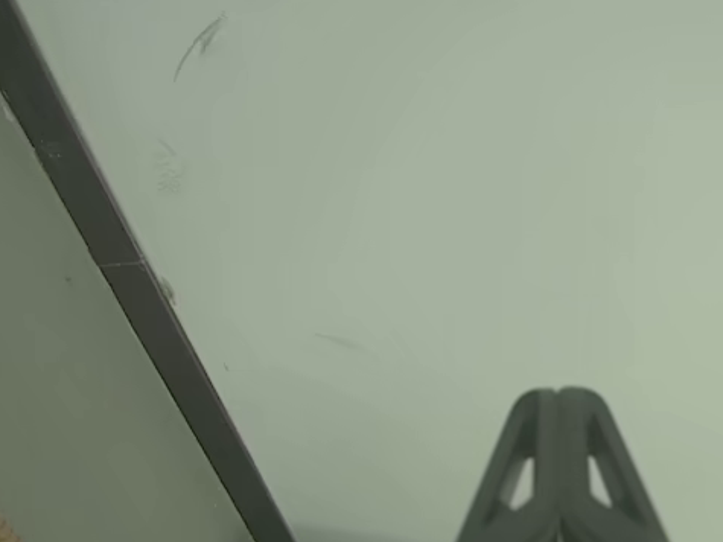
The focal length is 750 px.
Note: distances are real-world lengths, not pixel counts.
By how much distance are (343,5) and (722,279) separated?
1.105 ft

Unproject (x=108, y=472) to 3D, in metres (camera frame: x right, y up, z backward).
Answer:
(-0.205, -0.170, -0.693)

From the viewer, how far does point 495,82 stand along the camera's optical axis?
52.1 centimetres

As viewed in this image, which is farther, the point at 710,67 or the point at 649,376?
the point at 649,376

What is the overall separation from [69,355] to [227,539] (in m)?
0.265

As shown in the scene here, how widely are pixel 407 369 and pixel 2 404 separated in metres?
0.299

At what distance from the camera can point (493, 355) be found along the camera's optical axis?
2.086ft

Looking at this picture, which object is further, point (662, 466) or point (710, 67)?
point (662, 466)

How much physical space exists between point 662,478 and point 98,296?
52.2 centimetres

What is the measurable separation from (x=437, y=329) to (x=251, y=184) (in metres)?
0.187

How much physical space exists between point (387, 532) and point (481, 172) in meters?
0.424

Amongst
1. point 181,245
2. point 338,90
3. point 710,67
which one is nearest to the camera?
point 710,67

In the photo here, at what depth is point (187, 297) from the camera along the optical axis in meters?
0.715

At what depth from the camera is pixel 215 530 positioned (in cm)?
80.0

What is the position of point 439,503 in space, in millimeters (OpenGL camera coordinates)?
(77, -233, -748)

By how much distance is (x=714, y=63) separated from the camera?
0.459m

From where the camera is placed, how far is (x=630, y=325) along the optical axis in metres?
0.576

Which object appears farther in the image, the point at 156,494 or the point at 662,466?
the point at 156,494

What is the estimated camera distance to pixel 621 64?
48.3cm

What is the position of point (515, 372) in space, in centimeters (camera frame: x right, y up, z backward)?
(13.1, -8.8, -63.4)

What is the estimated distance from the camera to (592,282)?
0.569 meters

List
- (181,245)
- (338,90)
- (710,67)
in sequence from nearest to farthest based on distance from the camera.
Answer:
(710,67), (338,90), (181,245)

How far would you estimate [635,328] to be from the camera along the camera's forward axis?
1.889 feet
